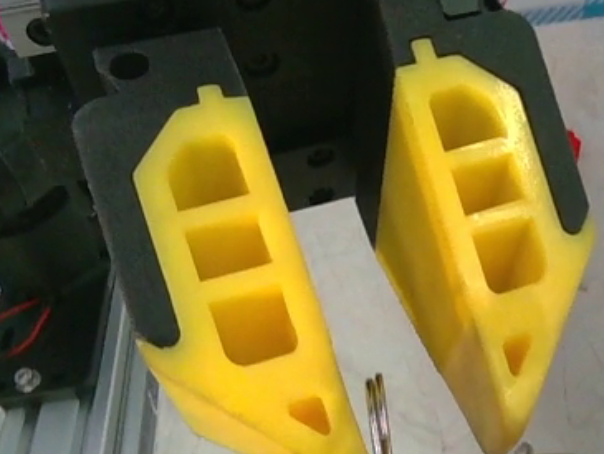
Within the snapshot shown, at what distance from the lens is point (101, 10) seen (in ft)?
0.363

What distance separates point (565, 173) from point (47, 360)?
351 mm

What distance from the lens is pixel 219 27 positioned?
0.117m

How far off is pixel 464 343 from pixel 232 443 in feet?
0.131

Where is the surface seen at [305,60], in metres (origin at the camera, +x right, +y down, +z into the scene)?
(0.001, -0.032, 0.128)

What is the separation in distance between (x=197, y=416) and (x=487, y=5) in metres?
0.090

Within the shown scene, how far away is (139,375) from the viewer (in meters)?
0.385

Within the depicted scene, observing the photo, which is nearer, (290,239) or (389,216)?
(290,239)

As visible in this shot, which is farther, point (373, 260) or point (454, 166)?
point (373, 260)

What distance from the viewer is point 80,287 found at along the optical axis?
1.388 feet

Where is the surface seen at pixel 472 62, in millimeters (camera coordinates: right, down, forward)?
(29, -28, 109)

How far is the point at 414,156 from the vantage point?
0.107 metres

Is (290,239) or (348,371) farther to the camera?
(348,371)

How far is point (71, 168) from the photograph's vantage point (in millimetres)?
132

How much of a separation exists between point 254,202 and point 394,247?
44mm

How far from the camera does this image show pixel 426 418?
33.3 cm

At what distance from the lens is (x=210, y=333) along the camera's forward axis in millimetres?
93

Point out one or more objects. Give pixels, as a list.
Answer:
- keyring [379, 428]
